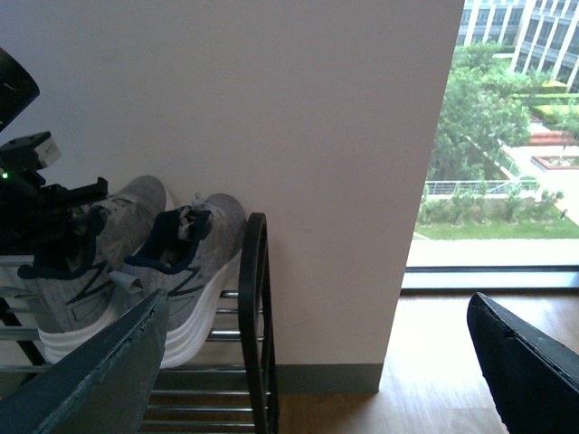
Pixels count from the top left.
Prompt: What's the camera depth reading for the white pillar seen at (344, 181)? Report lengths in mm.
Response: 523 mm

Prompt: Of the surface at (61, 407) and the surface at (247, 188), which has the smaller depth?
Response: the surface at (61, 407)

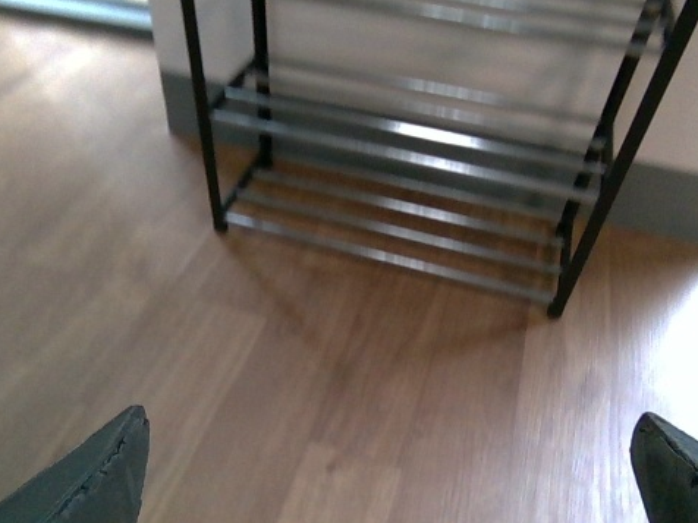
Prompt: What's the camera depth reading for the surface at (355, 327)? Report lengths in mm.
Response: 741 mm

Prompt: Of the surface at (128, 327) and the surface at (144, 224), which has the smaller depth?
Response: the surface at (128, 327)

